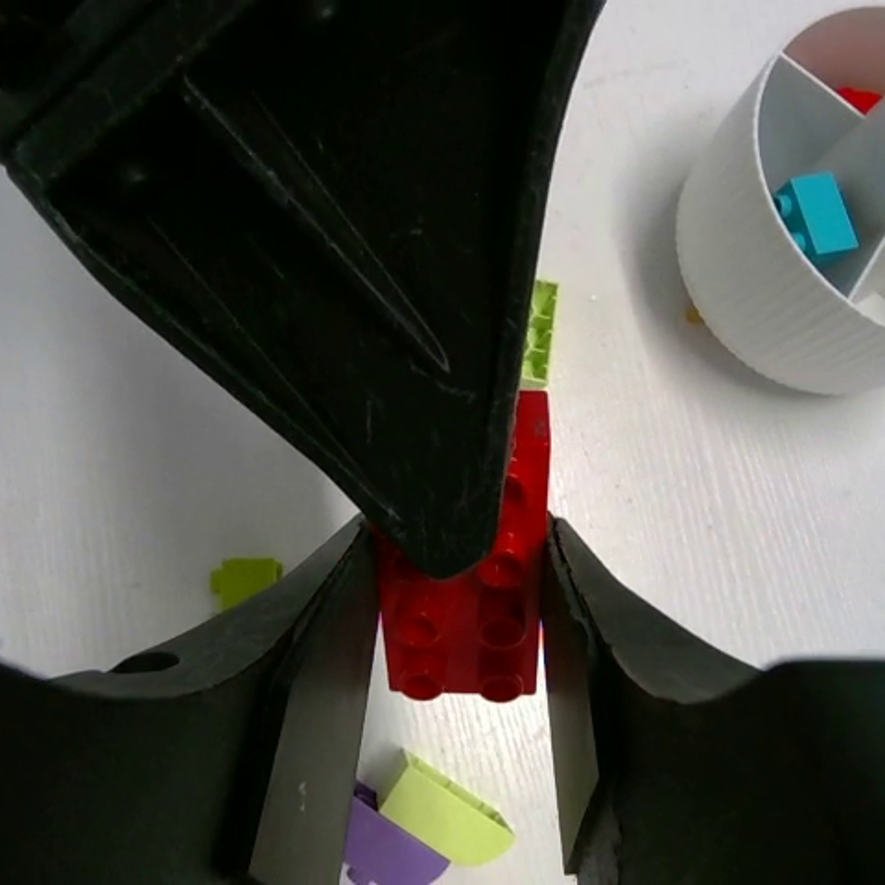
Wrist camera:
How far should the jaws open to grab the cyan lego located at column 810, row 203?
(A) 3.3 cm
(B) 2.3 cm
B
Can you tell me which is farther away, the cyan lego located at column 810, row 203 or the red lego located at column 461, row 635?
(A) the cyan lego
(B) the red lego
A
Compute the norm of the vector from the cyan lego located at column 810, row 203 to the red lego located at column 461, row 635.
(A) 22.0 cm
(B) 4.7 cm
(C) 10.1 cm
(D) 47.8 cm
A
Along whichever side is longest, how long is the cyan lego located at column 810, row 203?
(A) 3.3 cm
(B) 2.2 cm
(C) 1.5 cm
A
